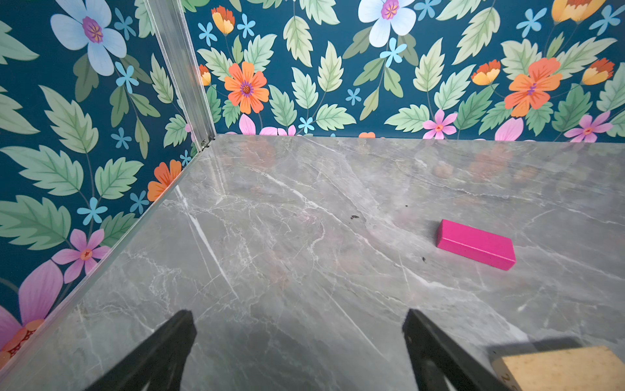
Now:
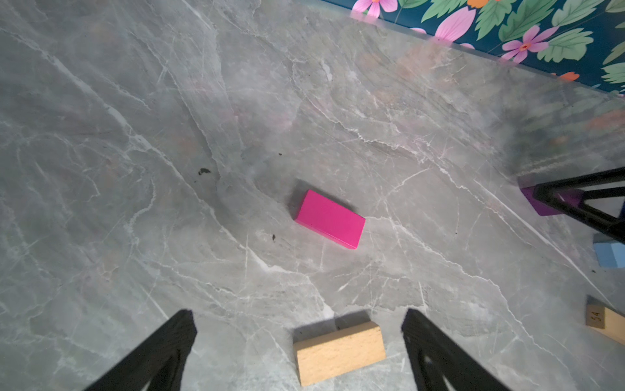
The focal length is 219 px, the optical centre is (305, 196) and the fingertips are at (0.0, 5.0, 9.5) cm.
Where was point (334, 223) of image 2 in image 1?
[482, 242]
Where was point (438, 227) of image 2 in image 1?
[609, 256]
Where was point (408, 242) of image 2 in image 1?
[579, 269]
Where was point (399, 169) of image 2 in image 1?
[521, 211]
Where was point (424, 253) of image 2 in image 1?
[611, 280]
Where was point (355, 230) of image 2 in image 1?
[506, 247]
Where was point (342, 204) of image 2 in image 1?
[481, 230]
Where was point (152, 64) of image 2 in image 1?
[313, 171]
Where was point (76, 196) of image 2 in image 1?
[278, 232]
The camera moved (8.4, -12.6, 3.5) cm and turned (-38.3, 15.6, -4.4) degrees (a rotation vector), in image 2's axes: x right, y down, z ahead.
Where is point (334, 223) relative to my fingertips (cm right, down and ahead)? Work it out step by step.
In image 1: (482, 242)
Lens distortion: small
Without the rotation = (482, 242) rotated by (38.3, -15.6, 4.4) degrees = (409, 102)
Parallax in y = 102 − 223 = -121 px
Pixels from centre = 102 − 196 = -94 px
Depth = (focal length × move down − pixels from centre × move ahead) ÷ parallax = (219 × (-12.6) − (-94) × 3.5) ÷ (-121) = (-2759.4 − (-329)) ÷ (-121) = -2430.4 ÷ (-121) = 20.1 cm
Right of the camera ≈ 2.7 cm
Down from the camera ≈ 2.3 cm
From the fingertips = (right, down, depth) − fingertips = (2.7, 2.3, 20.1) − (0.0, 5.0, 9.5) = (2.7, -2.7, 10.6) cm
Between the fingers? no
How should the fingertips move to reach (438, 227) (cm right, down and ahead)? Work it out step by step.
In image 1: (609, 256)
Lens distortion: small
Without the rotation = (609, 256) rotated by (38.3, -15.6, 4.4) degrees = (485, 123)
Parallax in y = 123 − 227 = -104 px
Pixels from centre = 123 − 196 = -73 px
Depth = (focal length × move down − pixels from centre × move ahead) ÷ parallax = (219 × (-12.6) − (-73) × 3.5) ÷ (-104) = (-2759.4 − (-255.5)) ÷ (-104) = -2503.9 ÷ (-104) = 24.1 cm
Right of the camera ≈ 14.8 cm
Down from the camera ≈ 3.1 cm
From the fingertips = (right, down, depth) − fingertips = (14.8, 3.1, 24.1) − (0.0, 5.0, 9.5) = (14.8, -1.9, 14.6) cm
Between the fingers? no
